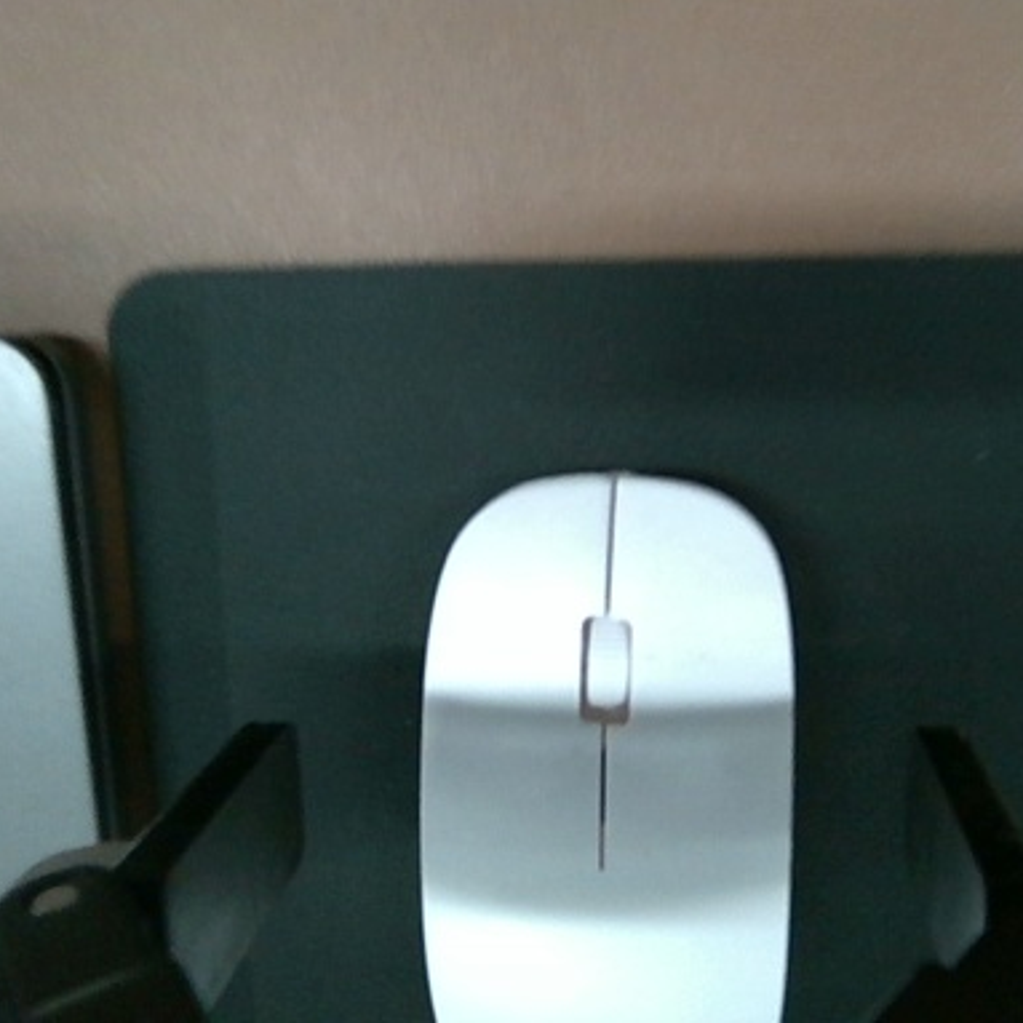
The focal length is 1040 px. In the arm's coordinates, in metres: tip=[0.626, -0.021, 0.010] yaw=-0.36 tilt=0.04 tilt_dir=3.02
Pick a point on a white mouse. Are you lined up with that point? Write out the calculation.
White mouse: pixel (610, 677)
Where the gripper would land: (603, 784)
Gap right in the picture ≈ 0.002 m
Gap up in the picture ≈ 0.019 m
Picture right, in the arm's axes = (cos(yaw), sin(yaw)) = (cos(-0.36), sin(-0.36)) = (0.936, -0.352)
Picture up, in the arm's axes = (-sin(yaw), cos(yaw)) = (0.352, 0.936)
Move = gap right * picture right + gap up * picture up = 0.002 * (0.936, -0.352) + 0.019 * (0.352, 0.936) = (0.009, 0.017) m
New position = tip + move = (0.626, -0.021) + (0.009, 0.017) = (0.635, -0.004) m
Distance to move = sqrt(0.009^2 + 0.017^2) = 0.019 m
Lined up (within 0.02 m)? 0.019 < 0.02, so yes
